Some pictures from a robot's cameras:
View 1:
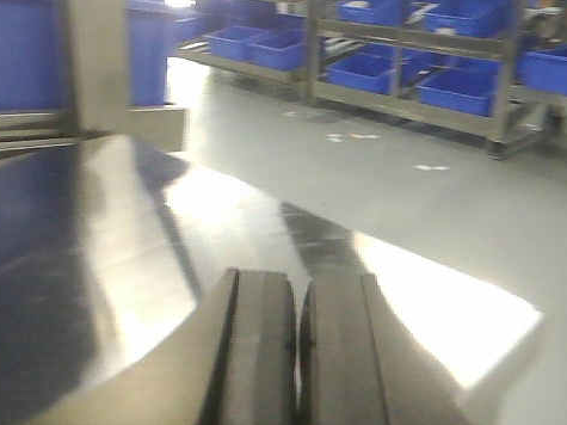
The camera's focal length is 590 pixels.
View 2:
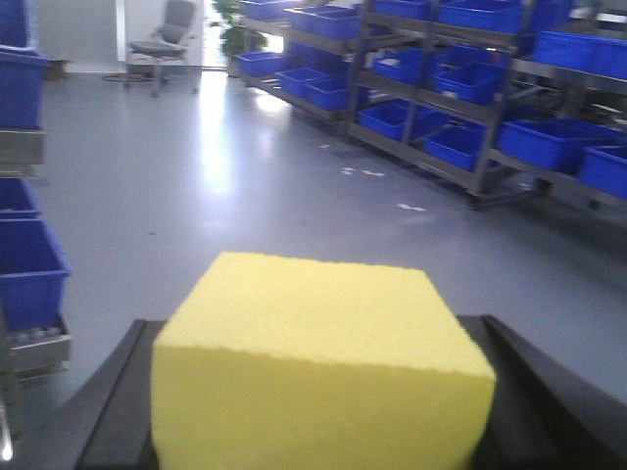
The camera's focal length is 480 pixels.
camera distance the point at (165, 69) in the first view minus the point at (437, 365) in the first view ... 47.8 centimeters
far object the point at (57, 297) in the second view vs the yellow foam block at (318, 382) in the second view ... The point at (57, 297) in the second view
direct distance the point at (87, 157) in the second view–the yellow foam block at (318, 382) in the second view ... 322.3 centimeters
